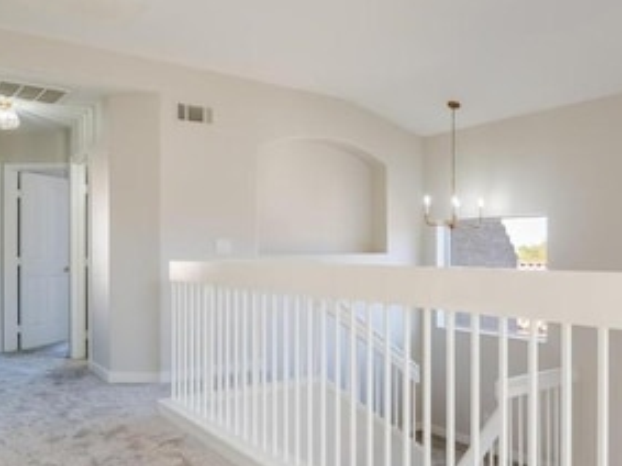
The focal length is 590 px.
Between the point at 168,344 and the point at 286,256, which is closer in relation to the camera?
the point at 168,344

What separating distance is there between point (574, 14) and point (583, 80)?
3.79 ft

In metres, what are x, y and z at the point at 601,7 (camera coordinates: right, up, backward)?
(2.04, 1.58, -3.92)

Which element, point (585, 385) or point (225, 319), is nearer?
point (225, 319)

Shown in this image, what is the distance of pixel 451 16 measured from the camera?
4337 millimetres

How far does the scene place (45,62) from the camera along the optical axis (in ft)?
16.9

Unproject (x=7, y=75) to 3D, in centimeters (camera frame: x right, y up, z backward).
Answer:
(-221, 117, -519)

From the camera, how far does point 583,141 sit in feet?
17.8

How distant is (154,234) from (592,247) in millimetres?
4003

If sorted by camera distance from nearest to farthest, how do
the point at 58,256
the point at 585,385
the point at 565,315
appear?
the point at 565,315 → the point at 585,385 → the point at 58,256

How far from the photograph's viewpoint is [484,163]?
21.5ft

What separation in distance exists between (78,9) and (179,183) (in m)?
1.65

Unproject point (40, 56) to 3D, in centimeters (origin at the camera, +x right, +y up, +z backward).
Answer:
(-197, 132, -515)

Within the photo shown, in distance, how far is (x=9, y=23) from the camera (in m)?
4.94

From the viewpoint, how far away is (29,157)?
26.3 ft

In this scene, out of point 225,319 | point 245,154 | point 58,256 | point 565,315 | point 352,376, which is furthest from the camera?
point 58,256

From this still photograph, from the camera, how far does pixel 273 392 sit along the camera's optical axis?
9.95 feet

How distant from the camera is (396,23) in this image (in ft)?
15.0

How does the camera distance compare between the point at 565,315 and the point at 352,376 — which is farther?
the point at 352,376

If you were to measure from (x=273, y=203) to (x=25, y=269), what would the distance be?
307 cm

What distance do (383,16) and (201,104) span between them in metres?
2.07

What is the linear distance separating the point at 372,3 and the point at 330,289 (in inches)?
103

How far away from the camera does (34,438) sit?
3780 mm
